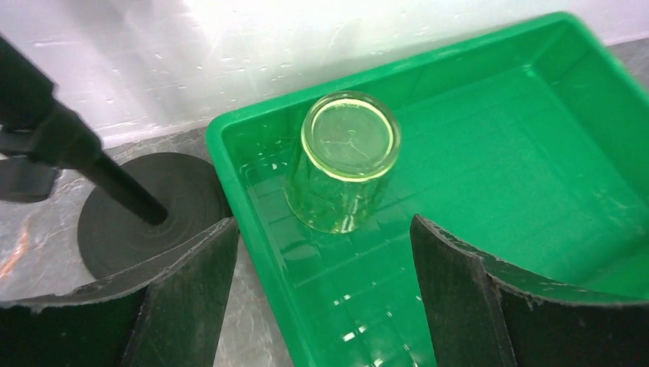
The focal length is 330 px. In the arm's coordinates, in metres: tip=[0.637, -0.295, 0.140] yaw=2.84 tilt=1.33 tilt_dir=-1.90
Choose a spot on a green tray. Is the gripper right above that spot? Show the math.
Green tray: at (519, 105)
Where the gripper would land: (310, 274)
Offset right in the image ≈ 0.214 m
Offset up in the image ≈ 0.174 m
Image right, in the arm's axes = (cos(yaw), sin(yaw)) = (cos(2.84), sin(2.84)) = (-0.955, 0.297)
Image up, in the arm's axes = (-sin(yaw), cos(yaw)) = (-0.297, -0.955)
Move = offset right × image right + offset up × image up = 0.214 × (-0.955, 0.297) + 0.174 × (-0.297, -0.955) = (-0.256, -0.103) m
New position = tip + move = (0.637, -0.295) + (-0.256, -0.103) = (0.381, -0.398) m
Distance to move = √((-0.256)² + (-0.103)²) = 0.276 m
Lined up (within 0.02 m)? 0.276 ≥ 0.02, so no
